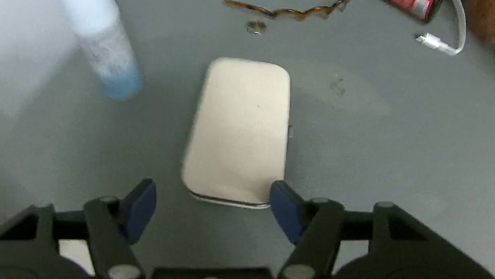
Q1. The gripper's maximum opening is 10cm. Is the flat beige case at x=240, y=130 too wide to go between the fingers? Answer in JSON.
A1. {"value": false}

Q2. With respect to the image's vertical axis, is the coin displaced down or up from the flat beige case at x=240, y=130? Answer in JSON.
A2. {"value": "up"}

